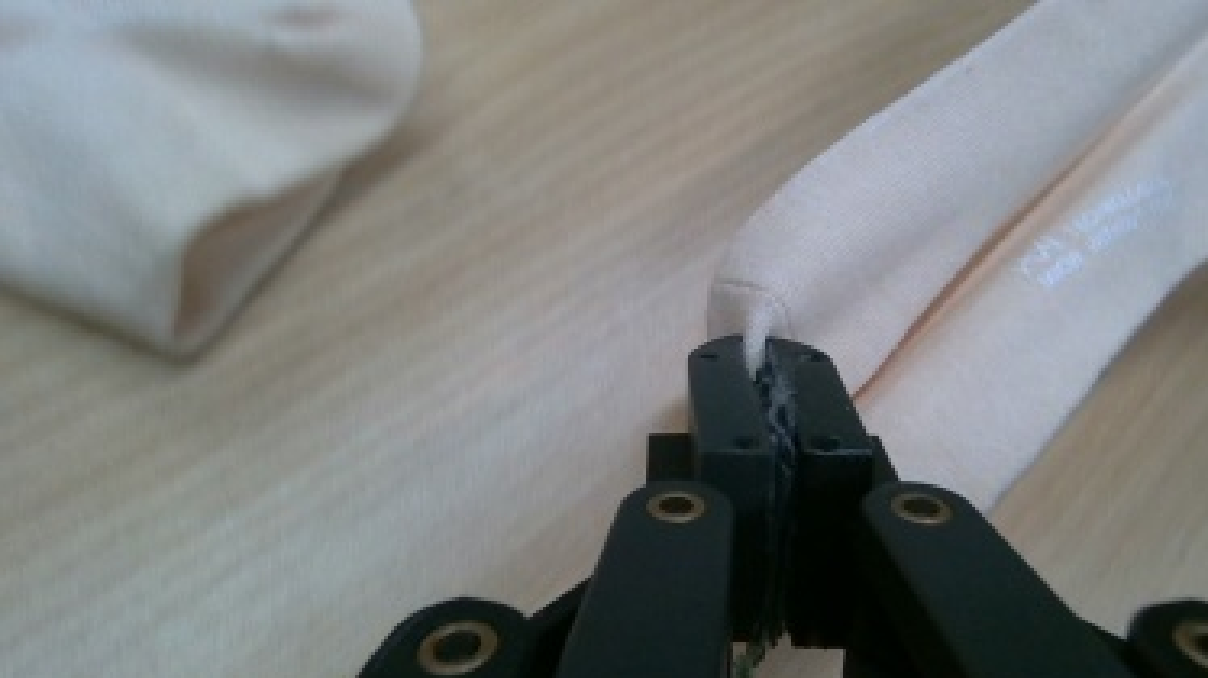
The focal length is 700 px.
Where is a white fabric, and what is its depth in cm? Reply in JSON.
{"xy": [967, 253], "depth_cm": 11.8}
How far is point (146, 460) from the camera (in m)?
0.111
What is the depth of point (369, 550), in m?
0.113
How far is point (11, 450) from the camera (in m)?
0.107
